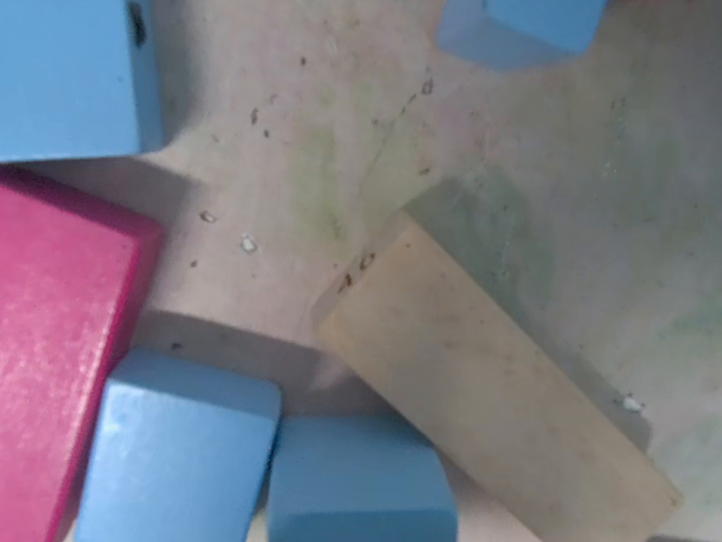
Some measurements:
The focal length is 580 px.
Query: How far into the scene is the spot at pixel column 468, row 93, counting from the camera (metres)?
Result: 0.104
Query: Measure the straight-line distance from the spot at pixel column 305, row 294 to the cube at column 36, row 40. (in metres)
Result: 0.057
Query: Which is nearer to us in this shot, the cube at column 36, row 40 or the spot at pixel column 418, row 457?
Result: cube at column 36, row 40
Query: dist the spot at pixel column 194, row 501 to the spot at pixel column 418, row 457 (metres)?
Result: 0.039
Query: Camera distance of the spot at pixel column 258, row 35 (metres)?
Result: 0.098
